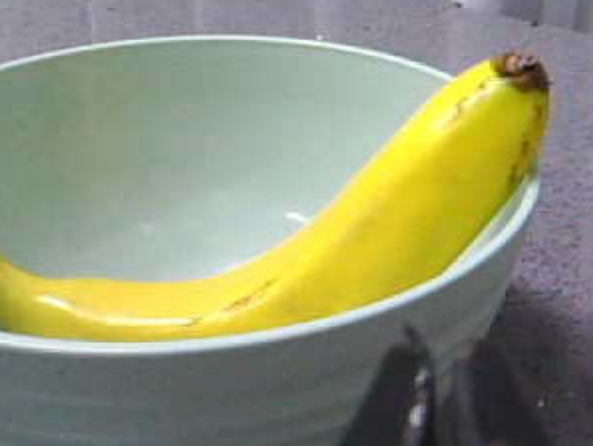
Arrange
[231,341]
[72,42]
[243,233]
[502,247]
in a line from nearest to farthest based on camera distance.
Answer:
[231,341] → [502,247] → [243,233] → [72,42]

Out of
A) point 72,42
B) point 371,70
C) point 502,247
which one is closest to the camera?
point 502,247

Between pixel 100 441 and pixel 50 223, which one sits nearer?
pixel 100 441

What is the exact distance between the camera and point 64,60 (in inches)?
14.12

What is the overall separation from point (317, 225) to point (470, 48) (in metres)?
0.381

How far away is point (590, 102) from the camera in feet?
1.830

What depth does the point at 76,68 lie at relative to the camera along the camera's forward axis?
0.361m

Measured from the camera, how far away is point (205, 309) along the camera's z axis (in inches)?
11.72

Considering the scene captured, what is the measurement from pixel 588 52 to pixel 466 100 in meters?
0.406

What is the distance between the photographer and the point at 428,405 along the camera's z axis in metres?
0.097

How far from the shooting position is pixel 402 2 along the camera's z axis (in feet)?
2.427

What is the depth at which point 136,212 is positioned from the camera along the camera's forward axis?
37.5 centimetres

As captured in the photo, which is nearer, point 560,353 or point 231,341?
point 231,341

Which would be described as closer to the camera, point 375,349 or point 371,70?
point 375,349

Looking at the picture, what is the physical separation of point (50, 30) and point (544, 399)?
0.468 metres

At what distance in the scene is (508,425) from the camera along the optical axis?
0.091m

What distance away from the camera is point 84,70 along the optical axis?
362mm

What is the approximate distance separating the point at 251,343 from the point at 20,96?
0.185m

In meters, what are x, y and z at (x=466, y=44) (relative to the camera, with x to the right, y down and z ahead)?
(0.115, -0.121, 0.649)

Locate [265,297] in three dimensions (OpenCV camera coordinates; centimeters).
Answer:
(-0.9, 2.1, 28.9)

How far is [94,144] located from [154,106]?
0.082 ft

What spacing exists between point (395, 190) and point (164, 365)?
0.309 ft

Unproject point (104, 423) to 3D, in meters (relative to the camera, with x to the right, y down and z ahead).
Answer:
(-0.040, 0.042, 0.218)
